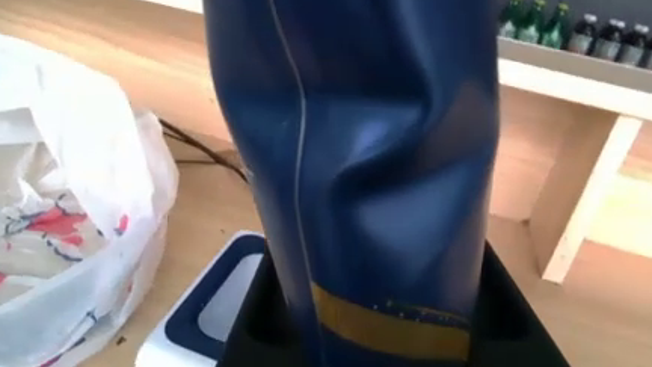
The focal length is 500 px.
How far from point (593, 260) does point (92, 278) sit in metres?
0.450

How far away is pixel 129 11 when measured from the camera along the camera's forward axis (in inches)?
21.33

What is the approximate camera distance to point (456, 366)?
0.222 feet

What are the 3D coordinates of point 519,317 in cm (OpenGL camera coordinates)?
(3.3, -2.3, -8.2)

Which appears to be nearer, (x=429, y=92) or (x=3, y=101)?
(x=429, y=92)

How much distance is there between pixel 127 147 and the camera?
0.391 m

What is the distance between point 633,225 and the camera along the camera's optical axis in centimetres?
48.9

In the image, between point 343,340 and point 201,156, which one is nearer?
point 343,340

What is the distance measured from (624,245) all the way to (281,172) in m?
0.554

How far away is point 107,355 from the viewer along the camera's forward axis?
289mm

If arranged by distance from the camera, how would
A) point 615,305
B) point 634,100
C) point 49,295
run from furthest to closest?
point 615,305 > point 634,100 > point 49,295

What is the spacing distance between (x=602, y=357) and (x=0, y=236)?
470 millimetres

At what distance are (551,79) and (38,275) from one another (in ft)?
1.298

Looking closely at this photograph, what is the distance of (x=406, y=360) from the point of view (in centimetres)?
6.4

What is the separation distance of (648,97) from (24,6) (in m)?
0.630

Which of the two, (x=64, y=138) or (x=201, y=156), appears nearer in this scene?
(x=64, y=138)

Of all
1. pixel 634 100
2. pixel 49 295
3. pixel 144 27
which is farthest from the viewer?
pixel 144 27

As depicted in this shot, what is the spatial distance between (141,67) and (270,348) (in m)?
0.560

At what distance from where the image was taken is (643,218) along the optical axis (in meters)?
0.481

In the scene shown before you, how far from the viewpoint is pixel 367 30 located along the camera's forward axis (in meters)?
0.048

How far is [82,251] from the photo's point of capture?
1.218ft

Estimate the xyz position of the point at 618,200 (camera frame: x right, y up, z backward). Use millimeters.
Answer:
(290, -17, -481)

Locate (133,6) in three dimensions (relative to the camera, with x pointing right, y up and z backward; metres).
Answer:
(-0.205, 0.187, -0.537)
